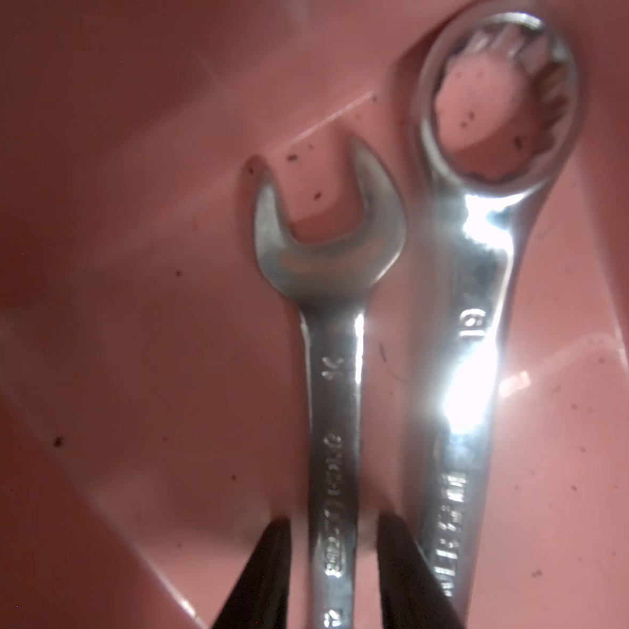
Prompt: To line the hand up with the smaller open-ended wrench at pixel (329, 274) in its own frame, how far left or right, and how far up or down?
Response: left by 0.2cm, up by 6.2cm

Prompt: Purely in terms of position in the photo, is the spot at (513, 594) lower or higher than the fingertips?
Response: lower

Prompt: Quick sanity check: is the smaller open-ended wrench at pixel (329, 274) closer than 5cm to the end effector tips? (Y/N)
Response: N

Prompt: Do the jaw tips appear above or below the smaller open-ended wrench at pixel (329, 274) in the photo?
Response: below

